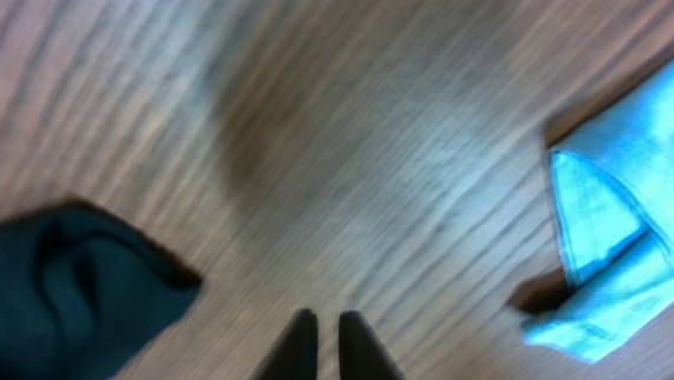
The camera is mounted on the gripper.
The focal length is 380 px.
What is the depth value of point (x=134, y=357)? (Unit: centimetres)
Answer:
16.2 centimetres
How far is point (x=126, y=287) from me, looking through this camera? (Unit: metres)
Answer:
0.143 metres
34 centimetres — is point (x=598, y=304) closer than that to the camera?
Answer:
yes
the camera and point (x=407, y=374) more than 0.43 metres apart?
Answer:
no
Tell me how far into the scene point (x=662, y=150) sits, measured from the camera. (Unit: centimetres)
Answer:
12.5 centimetres
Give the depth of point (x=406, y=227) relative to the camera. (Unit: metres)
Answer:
0.146 metres
